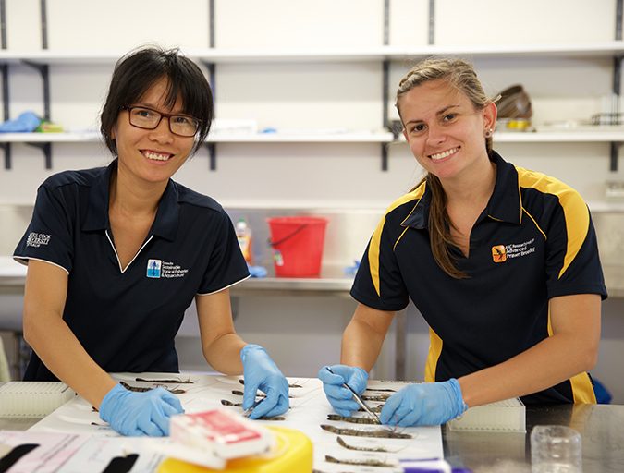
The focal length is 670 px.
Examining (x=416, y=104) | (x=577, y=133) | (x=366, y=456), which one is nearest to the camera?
(x=366, y=456)

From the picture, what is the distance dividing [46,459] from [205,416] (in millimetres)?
311

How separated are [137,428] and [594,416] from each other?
2.88 ft

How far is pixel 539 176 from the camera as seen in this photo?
1.56m

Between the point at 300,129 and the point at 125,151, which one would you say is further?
the point at 300,129

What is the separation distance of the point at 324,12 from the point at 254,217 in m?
1.09

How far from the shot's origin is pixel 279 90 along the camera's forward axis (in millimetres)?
3443

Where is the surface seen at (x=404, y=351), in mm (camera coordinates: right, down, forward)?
(418, 521, 3025)

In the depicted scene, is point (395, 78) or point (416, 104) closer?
point (416, 104)

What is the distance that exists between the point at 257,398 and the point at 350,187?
217 cm

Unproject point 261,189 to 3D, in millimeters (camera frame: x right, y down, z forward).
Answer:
(-266, -244, 3498)

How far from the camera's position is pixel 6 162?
3.58m

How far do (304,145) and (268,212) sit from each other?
1.30 ft

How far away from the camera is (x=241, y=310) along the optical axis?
11.6 feet

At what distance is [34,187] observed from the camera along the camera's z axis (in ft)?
11.8

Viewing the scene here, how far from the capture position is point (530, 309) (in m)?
1.51

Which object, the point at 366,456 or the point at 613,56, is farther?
the point at 613,56

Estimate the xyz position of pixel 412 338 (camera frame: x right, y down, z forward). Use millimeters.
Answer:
(526, 533, 3490)

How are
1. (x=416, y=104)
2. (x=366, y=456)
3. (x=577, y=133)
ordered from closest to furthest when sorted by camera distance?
(x=366, y=456) → (x=416, y=104) → (x=577, y=133)

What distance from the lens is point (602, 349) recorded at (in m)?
3.39

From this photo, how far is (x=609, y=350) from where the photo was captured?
11.1 feet

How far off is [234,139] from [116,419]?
2137mm

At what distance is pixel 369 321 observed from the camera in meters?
1.66
